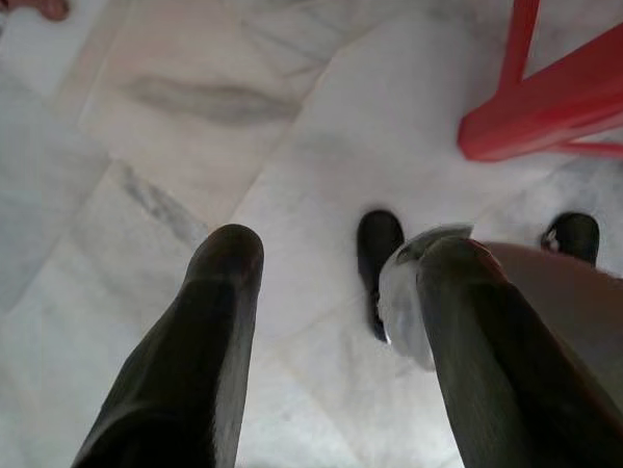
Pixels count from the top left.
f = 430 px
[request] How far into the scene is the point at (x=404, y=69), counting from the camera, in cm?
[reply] ~60.6 cm
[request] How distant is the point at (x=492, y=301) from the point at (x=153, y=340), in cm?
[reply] ~5.7 cm
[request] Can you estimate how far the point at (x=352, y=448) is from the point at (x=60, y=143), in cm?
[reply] ~66.3 cm
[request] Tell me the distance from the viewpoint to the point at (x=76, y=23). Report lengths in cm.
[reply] ~62.2 cm
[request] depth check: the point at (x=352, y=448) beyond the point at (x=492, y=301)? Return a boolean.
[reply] true
